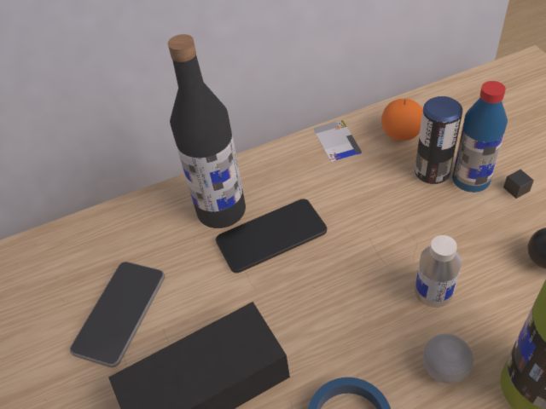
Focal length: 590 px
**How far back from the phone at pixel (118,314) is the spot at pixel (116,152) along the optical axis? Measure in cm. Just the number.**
21.9

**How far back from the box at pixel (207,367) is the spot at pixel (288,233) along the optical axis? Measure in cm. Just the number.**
18.2

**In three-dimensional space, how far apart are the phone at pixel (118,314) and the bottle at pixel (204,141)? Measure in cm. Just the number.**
26.1

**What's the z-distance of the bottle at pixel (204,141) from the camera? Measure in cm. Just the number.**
75.0

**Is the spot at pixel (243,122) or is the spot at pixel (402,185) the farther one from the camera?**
spot at pixel (243,122)

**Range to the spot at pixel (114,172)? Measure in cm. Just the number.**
104.1

